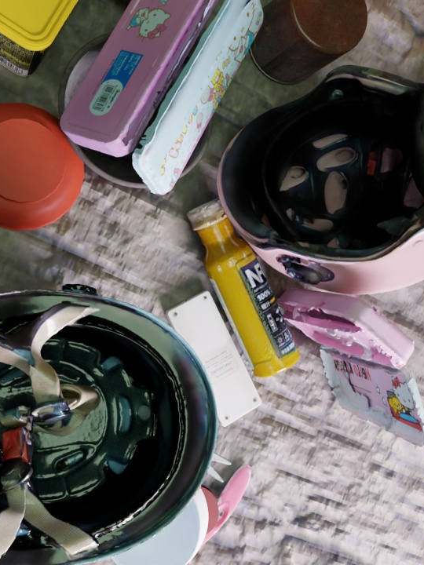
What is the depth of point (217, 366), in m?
0.744
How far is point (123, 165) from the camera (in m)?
0.658
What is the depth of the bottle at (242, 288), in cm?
74.0
